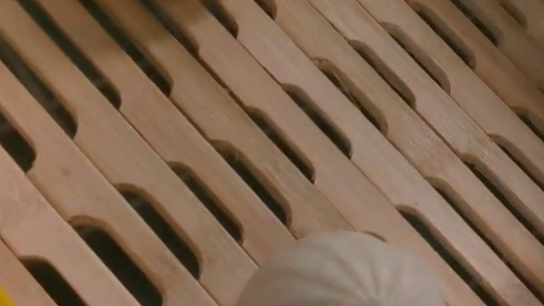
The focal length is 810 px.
From the viewpoint of this photo, the spot at (148,244) is 0.200 m away.
The camera is separated from the spot at (25,196) by 0.199 m.
Measured from the camera, the spot at (449,34) is 0.250 m away.
Measured from the camera, the spot at (43,153) is 0.206 m away.
The distance separating the spot at (530,243) and the spot at (25,196) is roughly 0.131 m.
The spot at (59,295) lies at roughly 0.199 m from the camera.
distance from the spot at (148,244) to the spot at (59,295) is roughly 0.023 m
